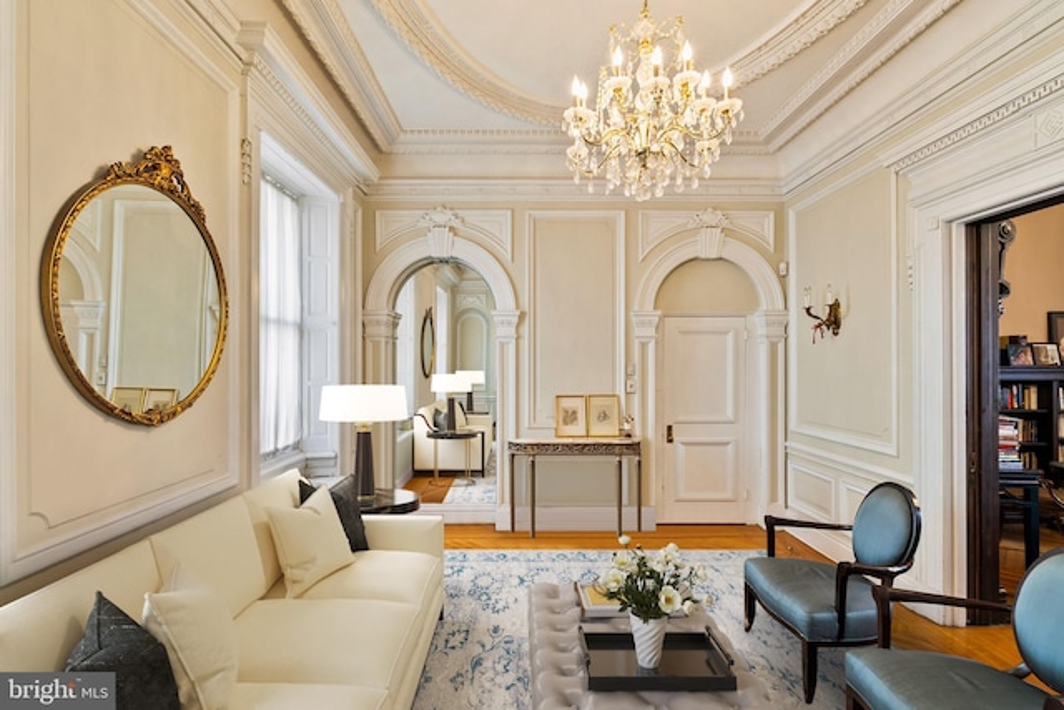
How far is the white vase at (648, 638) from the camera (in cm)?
193.7
